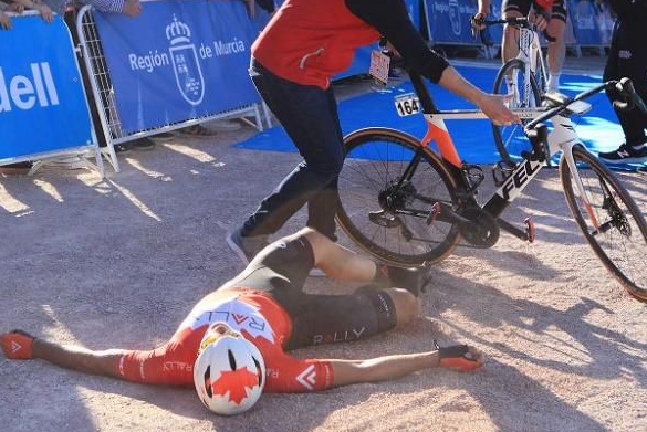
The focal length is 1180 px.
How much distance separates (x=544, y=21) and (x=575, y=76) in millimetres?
6685

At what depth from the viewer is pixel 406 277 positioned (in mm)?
5775

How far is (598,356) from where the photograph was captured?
527 cm

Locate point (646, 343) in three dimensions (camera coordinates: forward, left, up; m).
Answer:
(5.43, -1.44, -0.57)

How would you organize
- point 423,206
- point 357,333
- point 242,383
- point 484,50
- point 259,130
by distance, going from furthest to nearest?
point 484,50 > point 259,130 > point 423,206 > point 357,333 > point 242,383

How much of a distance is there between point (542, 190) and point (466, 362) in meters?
3.68

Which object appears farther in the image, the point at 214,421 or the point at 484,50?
the point at 484,50

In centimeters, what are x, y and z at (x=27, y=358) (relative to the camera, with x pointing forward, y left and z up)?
(508, 128, -62)

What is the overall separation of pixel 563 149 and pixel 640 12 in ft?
10.7

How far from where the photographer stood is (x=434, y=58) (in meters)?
5.51

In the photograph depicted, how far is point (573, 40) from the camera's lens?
2075cm

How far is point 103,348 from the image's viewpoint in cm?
526

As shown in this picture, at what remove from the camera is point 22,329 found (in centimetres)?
550

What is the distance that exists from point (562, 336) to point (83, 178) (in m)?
4.50

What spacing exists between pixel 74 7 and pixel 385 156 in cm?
394

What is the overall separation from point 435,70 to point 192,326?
176cm

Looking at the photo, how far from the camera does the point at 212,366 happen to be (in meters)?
4.39

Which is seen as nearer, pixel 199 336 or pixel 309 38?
pixel 199 336

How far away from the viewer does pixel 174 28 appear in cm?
1005

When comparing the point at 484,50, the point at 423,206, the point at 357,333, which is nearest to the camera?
the point at 357,333

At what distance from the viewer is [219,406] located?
14.5ft

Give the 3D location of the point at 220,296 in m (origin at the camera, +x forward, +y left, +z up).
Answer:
(4.75, 0.41, -0.32)

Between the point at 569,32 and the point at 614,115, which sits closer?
the point at 614,115
